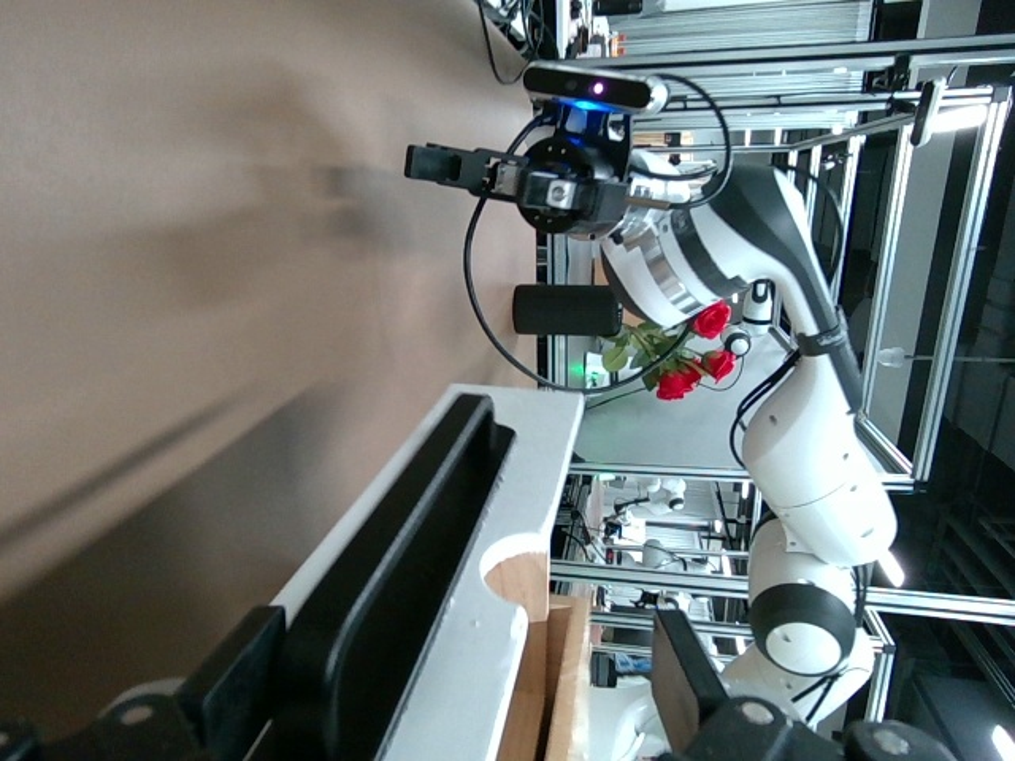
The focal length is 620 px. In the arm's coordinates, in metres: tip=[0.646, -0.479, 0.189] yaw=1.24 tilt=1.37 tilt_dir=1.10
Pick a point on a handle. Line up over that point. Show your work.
Handle: at (403, 588)
Where the gripper would land: (415, 613)
Gap right in the picture ≈ 0.005 m
Gap up in the picture ≈ 0.003 m
Picture right, in the arm's axes = (cos(yaw), sin(yaw)) = (cos(1.24), sin(1.24)) = (0.325, 0.946)
Picture up, in the arm's axes = (-sin(yaw), cos(yaw)) = (-0.946, 0.325)
Move = gap right * picture right + gap up * picture up = 0.005 * (0.325, 0.946) + 0.003 * (-0.946, 0.325) = (-0.001, 0.006) m
New position = tip + move = (0.646, -0.479) + (-0.001, 0.006) = (0.645, -0.473) m
Distance to move = sqrt((-0.001)^2 + 0.006^2) = 0.006 m
Lined up before the move (within 0.02 m)? 0.006 < 0.02, so yes
